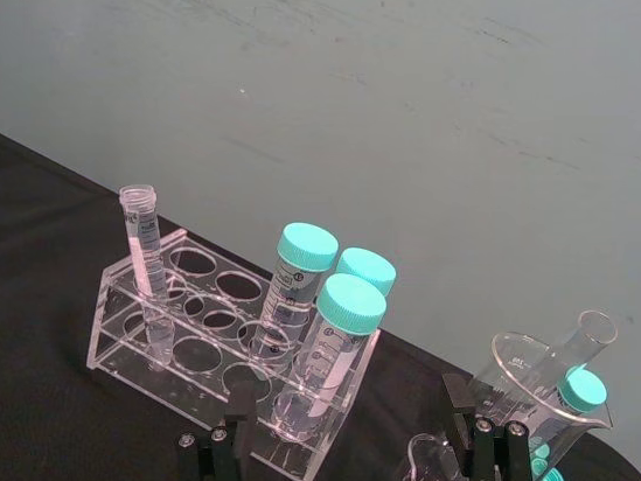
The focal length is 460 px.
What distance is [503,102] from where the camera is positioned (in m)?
0.643

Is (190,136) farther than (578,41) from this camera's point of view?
Yes

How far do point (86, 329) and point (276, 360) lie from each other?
5.25 inches

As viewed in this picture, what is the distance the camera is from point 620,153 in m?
0.622

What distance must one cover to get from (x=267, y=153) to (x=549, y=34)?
0.455m

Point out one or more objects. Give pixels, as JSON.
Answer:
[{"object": "little clear liquid", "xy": [152, 300]}]

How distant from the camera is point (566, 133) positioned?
24.92 inches

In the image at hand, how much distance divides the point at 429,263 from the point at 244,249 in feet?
1.127

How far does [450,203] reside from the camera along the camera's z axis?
2.376ft

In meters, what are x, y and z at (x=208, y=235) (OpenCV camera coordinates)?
(-0.216, -0.010, 0.889)

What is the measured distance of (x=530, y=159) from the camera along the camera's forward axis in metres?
0.661

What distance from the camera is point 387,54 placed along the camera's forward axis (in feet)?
2.198

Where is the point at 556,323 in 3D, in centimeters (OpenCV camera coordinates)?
(38.5, 13.6, 74.3)

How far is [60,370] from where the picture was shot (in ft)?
0.918

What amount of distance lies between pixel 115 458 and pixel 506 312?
66.5 centimetres

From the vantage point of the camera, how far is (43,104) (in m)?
0.878

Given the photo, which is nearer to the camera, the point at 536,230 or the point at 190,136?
the point at 536,230
